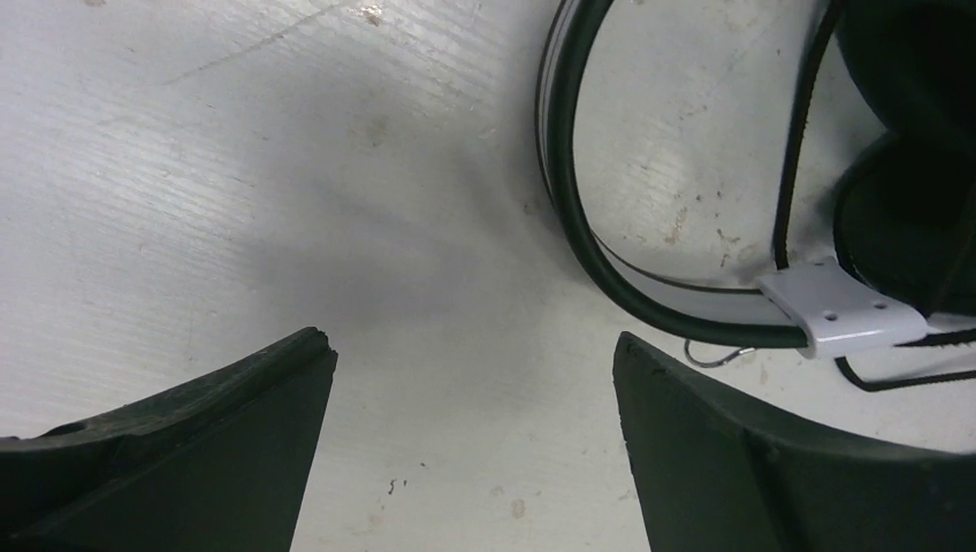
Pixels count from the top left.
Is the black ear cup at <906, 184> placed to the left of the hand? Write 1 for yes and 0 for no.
0
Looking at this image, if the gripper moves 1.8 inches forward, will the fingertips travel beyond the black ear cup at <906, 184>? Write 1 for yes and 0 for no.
0
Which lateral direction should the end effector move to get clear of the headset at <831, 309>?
Left.
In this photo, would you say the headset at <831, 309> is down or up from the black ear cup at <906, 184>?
Down.
